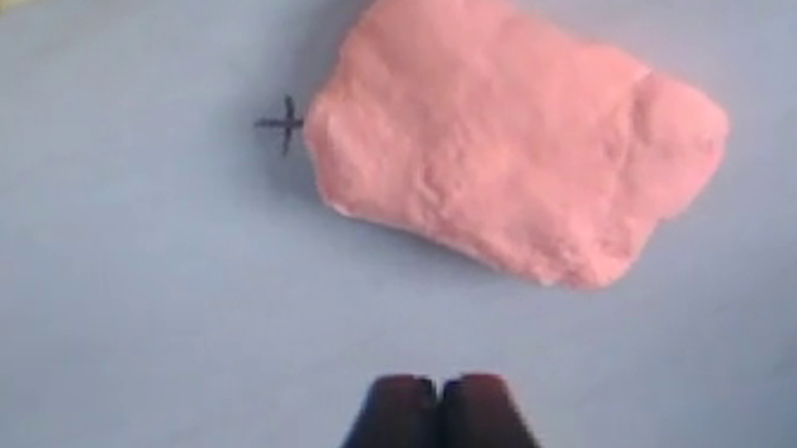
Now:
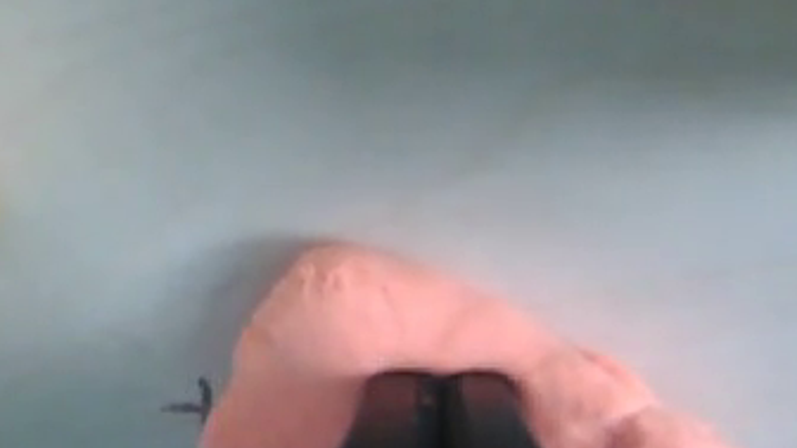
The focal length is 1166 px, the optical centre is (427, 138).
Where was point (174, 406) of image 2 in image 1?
[264, 122]
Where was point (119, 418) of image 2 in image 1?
[222, 134]
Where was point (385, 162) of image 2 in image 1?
out of view
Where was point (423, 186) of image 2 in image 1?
out of view
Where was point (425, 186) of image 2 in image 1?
out of view
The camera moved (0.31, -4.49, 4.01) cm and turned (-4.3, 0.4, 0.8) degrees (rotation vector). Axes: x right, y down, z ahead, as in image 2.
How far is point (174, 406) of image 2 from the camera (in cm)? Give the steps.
Same point in image 1: (264, 122)
Lens distortion: small
With the camera's turn undone = (264, 122) rotated by (4.3, -0.4, -0.8) degrees = (254, 37)
Shift in y = 37 - 406 = -369 px
Pixels from centre = 37 - 138 = -101 px
Depth = (focal length × move down - pixels from centre × move ahead) / shift = (1166 × (-4.49) - (-101) × 4.01) / (-369) = (-5235.34 - (-405.01)) / (-369) = -4830.33 / (-369) = 13.1 cm
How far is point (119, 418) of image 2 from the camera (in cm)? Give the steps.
Same point in image 1: (222, 134)
Lens distortion: small
With the camera's turn undone = (222, 134) rotated by (4.3, -0.4, -0.8) degrees = (212, 49)
Shift in y = 49 - 418 = -369 px
Pixels from centre = 49 - 138 = -89 px
Depth = (focal length × move down - pixels from centre × move ahead) / shift = (1166 × (-4.49) - (-89) × 4.01) / (-369) = (-5235.34 - (-356.89)) / (-369) = -4878.45 / (-369) = 13.2 cm
